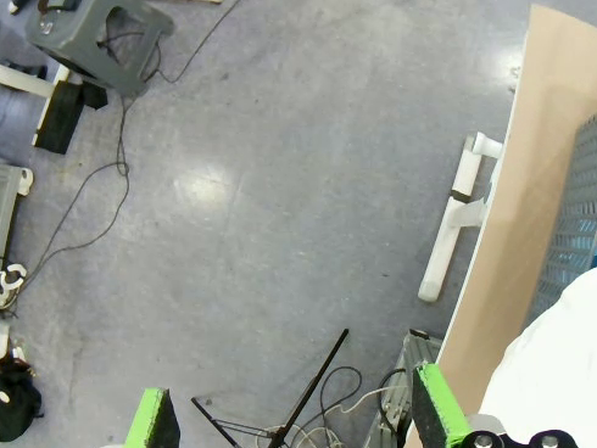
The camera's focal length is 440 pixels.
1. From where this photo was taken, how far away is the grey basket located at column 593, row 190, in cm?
about 34.4 centimeters
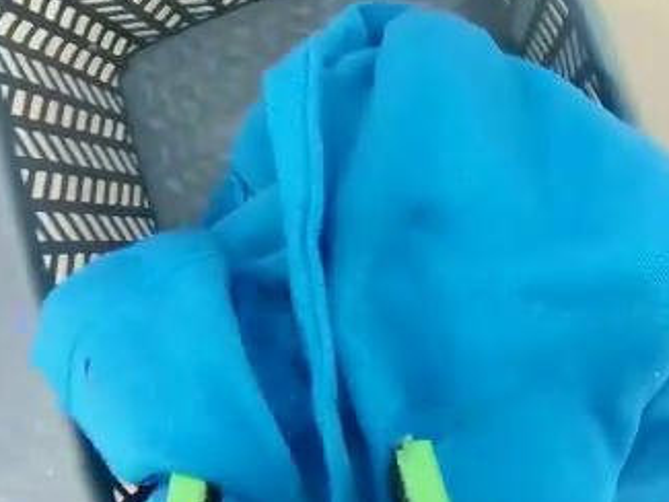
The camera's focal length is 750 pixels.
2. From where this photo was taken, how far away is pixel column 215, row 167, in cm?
about 37.4 centimeters
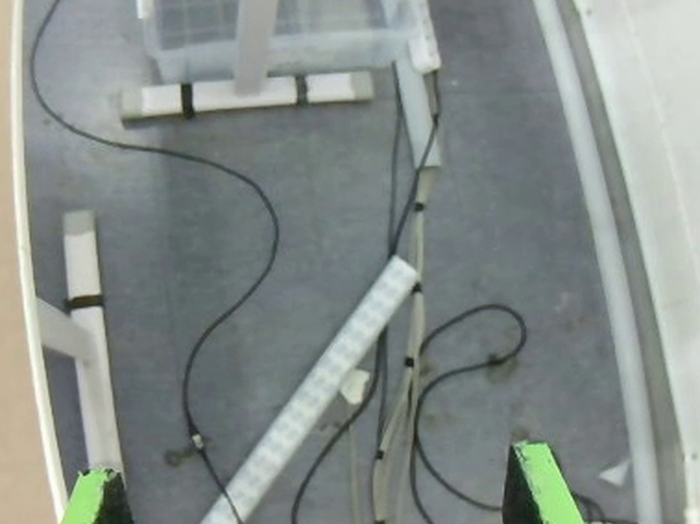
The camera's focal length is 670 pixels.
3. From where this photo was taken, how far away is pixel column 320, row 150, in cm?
about 130.5 centimeters
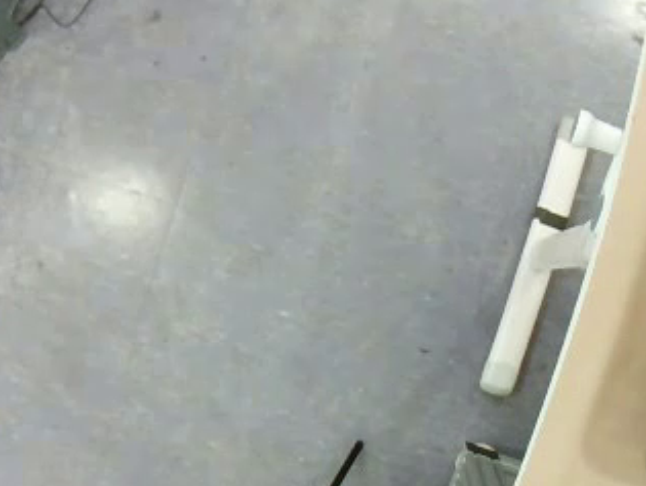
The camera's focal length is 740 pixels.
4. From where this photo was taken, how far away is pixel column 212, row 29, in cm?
about 141.3 centimeters
